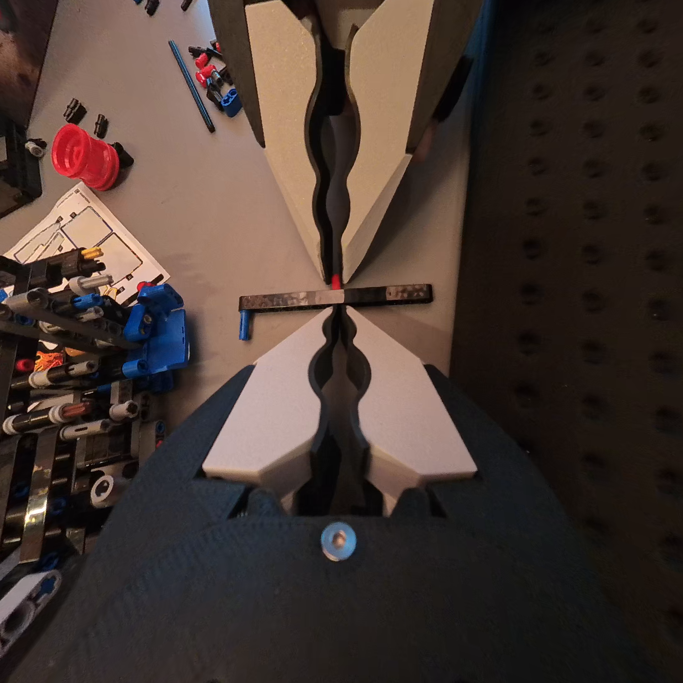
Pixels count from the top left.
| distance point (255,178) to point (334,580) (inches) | 7.9 |
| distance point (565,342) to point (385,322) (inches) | 3.0 |
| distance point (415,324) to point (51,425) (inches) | 6.2 |
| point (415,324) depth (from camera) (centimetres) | 14.7 |
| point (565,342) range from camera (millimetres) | 116 |
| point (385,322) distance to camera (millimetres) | 149 |
